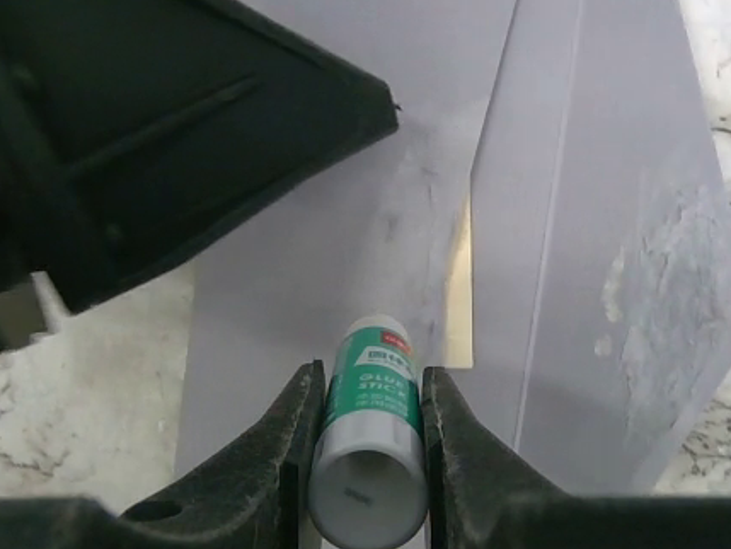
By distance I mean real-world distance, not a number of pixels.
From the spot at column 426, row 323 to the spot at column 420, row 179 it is 4.4 centimeters.
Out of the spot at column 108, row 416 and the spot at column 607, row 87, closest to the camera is the spot at column 607, row 87.
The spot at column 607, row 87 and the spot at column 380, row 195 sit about 7.5 centimeters from each other.
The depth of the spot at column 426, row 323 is 20.8 centimeters.
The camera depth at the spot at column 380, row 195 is 21.0 centimeters.
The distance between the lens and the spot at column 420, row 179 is 20.8 centimeters.
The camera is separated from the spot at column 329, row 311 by 21.5 centimeters.
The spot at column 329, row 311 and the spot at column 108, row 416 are 8.8 centimeters apart.
